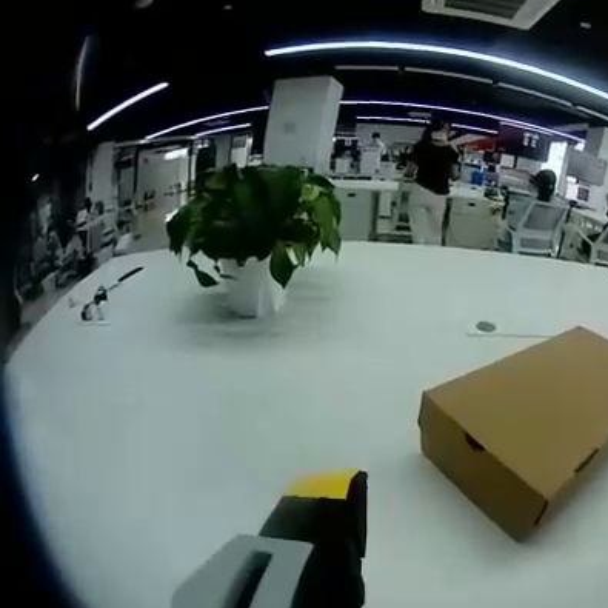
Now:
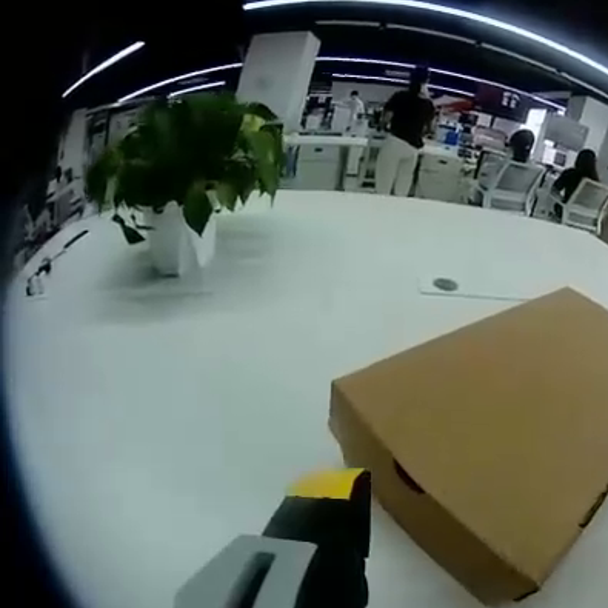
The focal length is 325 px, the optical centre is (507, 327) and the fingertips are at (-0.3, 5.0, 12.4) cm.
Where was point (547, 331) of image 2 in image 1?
[561, 359]
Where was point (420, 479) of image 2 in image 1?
[482, 443]
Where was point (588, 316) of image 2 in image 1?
[593, 347]
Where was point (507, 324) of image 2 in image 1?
[533, 356]
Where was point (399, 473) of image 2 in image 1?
[468, 440]
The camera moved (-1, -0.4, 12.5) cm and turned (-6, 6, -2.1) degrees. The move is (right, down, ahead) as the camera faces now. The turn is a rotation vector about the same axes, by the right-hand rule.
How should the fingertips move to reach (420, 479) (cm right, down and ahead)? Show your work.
Same point in image 1: (482, 443)
Lens distortion: too large to triangulate
Estimated depth ≈ 13.8 cm
Right of the camera ≈ -4.1 cm
Down from the camera ≈ 7.2 cm
From the fingertips = (right, down, depth) - fingertips = (-4.1, 7.2, 13.8) - (-0.3, 5.0, 12.4) = (-3.8, 2.2, 1.4) cm
If I closed now, would that point be between the fingertips? no
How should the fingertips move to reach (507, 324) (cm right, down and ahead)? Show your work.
Same point in image 1: (533, 356)
Lens distortion: small
Without the rotation = (533, 356) rotated by (6, -6, 2.1) degrees = (498, 322)
Parallax in x = 498 - 507 = -9 px, too small to triangulate
Estimated depth ≈ 28.0 cm
Right of the camera = (x - centre x) × depth / focal length = (507 - 507) × 28.0 / 325 = 0.0 cm
Down from the camera = (y - centre y) × depth / focal length = (324 - 327) × 28.0 / 325 = -0.3 cm
From the fingertips = (right, down, depth) - fingertips = (0.0, -0.3, 28.0) - (-0.3, 5.0, 12.4) = (0.3, -5.3, 15.6) cm
If I closed now, would that point be between the fingertips? no
